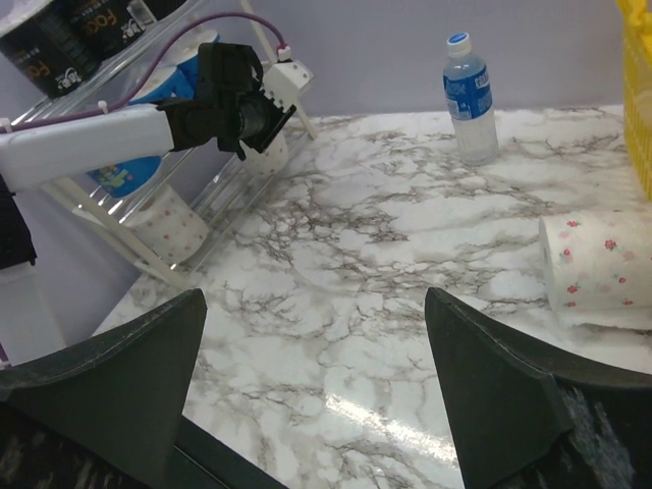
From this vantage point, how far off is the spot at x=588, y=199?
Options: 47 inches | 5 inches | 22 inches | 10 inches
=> 22 inches
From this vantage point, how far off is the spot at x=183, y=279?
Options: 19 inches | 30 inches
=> 30 inches
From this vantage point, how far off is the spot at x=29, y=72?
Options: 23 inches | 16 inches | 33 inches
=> 23 inches
